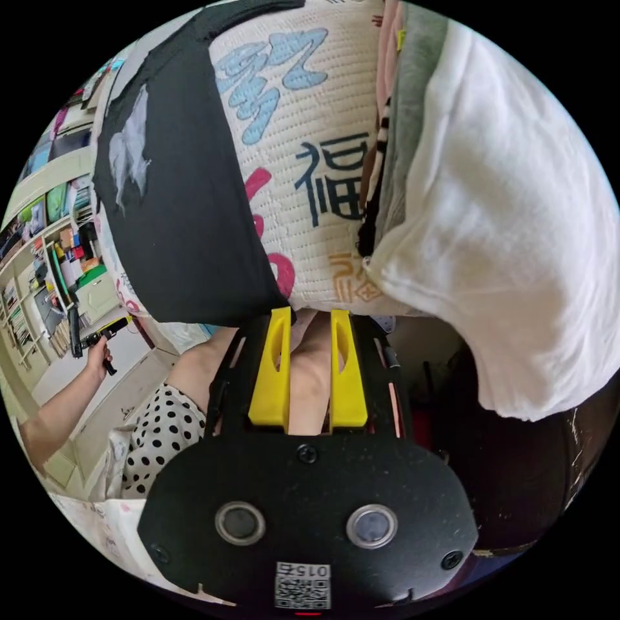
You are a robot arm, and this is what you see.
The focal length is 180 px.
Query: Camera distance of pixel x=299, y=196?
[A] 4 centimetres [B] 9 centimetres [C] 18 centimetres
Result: C
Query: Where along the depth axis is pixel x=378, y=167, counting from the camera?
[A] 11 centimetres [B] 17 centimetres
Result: A
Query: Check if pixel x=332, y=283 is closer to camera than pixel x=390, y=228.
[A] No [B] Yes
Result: A
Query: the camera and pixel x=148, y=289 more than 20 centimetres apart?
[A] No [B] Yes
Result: B
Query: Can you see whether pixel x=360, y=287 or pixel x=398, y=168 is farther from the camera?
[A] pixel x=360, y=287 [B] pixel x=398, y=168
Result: A
